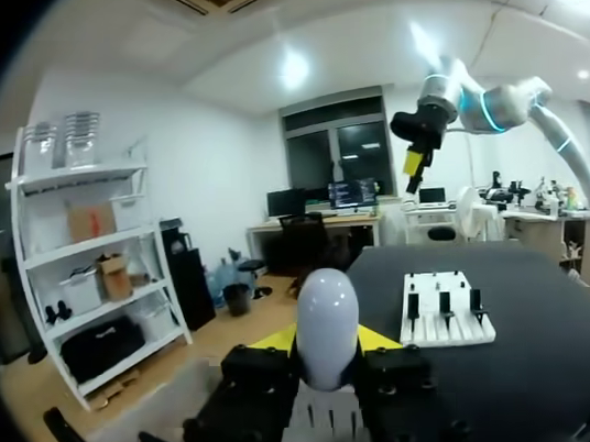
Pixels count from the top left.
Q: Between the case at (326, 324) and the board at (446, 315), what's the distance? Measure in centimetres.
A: 33.5
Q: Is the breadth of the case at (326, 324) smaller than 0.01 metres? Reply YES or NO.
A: NO.
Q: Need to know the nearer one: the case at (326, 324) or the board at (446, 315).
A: case
